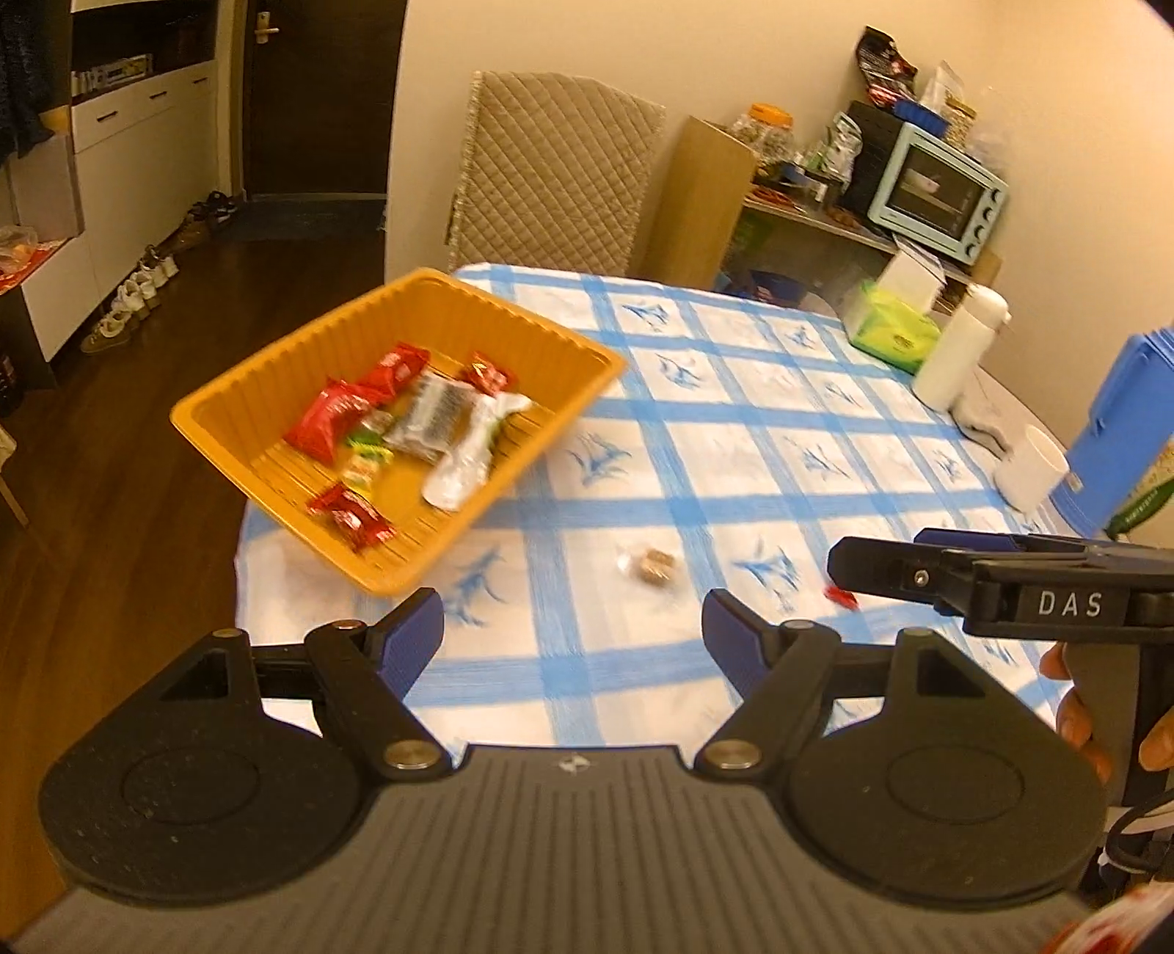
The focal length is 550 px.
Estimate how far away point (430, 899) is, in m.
0.037
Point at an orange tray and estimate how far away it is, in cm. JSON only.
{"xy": [238, 419], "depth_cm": 33.4}
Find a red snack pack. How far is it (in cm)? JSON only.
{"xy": [365, 528], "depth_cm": 32.7}
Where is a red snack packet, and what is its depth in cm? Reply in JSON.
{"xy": [483, 372], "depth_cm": 45.1}
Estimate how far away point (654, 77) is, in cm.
110.9
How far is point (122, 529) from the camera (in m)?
1.033
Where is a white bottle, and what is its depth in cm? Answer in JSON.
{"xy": [980, 316], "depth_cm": 54.2}
